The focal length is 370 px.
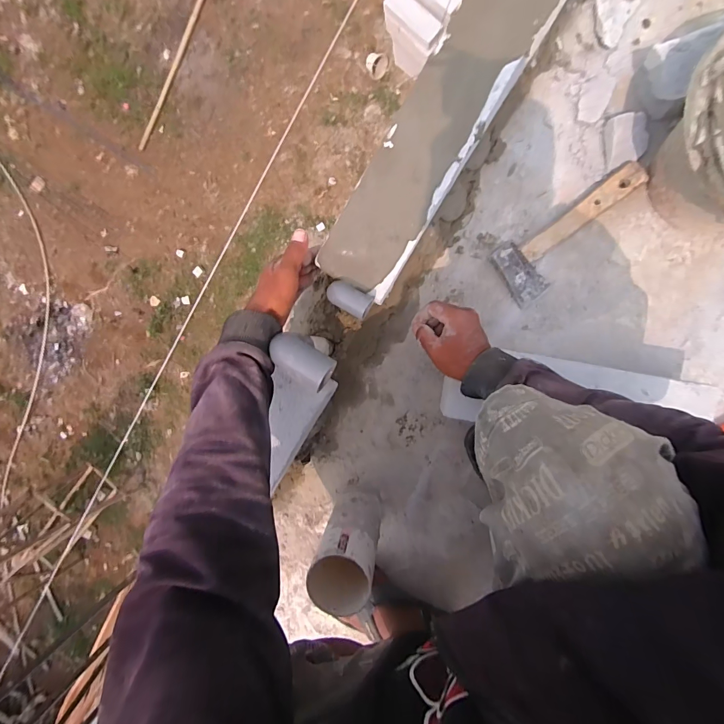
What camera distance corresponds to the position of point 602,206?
0.523 meters

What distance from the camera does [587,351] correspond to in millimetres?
568

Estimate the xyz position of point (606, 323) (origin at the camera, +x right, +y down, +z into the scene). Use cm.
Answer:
(37.0, -5.9, 56.0)

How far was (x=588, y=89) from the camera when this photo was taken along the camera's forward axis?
0.519 metres

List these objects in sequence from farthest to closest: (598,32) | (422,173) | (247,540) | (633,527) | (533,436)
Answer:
(598,32) → (422,173) → (247,540) → (533,436) → (633,527)

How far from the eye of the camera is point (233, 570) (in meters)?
0.286

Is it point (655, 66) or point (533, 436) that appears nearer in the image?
point (533, 436)

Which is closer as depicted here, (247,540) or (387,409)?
(247,540)

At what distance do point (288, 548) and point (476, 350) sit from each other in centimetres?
46.2

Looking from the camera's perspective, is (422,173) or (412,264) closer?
(422,173)

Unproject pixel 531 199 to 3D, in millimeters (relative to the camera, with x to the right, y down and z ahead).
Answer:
(252, -242, 550)

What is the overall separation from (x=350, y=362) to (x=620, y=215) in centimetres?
45.3

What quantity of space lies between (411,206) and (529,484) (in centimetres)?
34.5

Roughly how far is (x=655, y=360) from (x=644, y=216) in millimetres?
211

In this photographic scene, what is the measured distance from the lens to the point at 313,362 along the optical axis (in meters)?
0.378

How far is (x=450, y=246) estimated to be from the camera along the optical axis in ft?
1.869

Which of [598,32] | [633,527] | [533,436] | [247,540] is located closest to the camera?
[633,527]

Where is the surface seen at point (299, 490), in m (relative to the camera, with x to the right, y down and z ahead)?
(-0.107, 0.218, 0.628)

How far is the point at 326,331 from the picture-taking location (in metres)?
0.537

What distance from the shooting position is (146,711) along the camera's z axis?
21.7 centimetres

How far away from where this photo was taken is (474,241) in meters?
0.559

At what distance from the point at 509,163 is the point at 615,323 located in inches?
11.29

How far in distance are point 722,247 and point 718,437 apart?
15.01 inches
